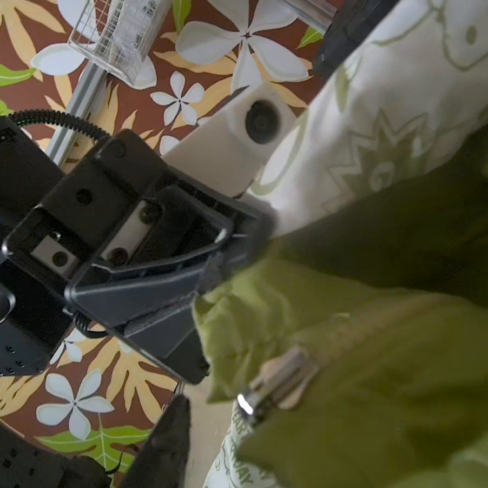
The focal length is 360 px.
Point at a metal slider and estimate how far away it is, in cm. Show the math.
Position in the image: (276, 388)
Endpoints: (260, 371), (299, 401)
Span in pixels = sqrt((299 - 260)^2 + (401 - 371)^2) = 49 px
True span ≈ 1.0 cm
Depth = focal length * true span / span in pixels = 360 * 1.0 / 49 = 7.3 cm
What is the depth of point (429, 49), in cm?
9.6
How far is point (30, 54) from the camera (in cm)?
67.3
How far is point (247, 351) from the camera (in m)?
0.091
